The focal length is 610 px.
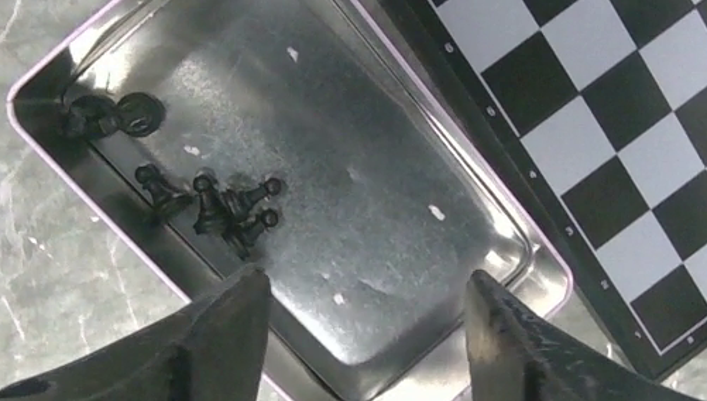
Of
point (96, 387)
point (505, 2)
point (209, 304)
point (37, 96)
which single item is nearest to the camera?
point (96, 387)

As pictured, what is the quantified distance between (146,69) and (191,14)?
29 mm

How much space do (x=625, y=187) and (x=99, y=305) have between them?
0.777 feet

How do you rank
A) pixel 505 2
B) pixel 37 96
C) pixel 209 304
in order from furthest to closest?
pixel 505 2 → pixel 37 96 → pixel 209 304

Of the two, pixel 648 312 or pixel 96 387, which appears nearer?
pixel 96 387

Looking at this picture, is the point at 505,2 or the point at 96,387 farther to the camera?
the point at 505,2

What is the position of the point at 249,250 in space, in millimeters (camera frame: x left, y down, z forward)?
(45, 22, 267)

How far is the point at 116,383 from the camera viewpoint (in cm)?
7.8

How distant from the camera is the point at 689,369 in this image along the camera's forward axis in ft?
0.992

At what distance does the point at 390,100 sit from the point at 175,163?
0.094 metres

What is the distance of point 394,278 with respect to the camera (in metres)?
0.277

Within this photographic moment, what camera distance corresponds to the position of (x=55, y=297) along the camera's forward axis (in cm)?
26.7

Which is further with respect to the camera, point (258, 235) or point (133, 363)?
point (258, 235)

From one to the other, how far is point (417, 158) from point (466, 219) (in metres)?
0.036

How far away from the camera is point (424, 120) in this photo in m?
0.265

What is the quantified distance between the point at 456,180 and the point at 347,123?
5.5 centimetres

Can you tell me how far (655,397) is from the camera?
0.231ft

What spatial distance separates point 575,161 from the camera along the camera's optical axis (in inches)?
10.27

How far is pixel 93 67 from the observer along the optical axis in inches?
9.80

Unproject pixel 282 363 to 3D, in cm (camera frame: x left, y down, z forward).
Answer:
(2.9, 6.9, 25.8)

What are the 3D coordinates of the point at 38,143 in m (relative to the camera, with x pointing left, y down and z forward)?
(0.105, -0.019, 0.210)

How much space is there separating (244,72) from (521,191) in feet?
0.419

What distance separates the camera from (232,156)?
26.2 centimetres
